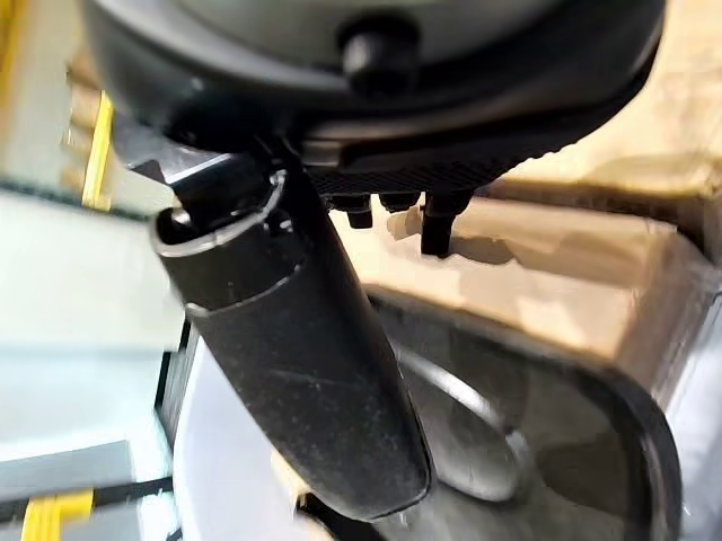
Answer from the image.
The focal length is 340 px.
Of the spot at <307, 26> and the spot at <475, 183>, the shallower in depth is the spot at <307, 26>.
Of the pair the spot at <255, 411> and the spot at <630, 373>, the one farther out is the spot at <630, 373>.
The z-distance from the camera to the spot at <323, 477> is 8 centimetres.
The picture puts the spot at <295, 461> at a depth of 8 centimetres.
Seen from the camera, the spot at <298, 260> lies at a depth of 6 centimetres.
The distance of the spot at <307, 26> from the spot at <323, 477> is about 9 centimetres.
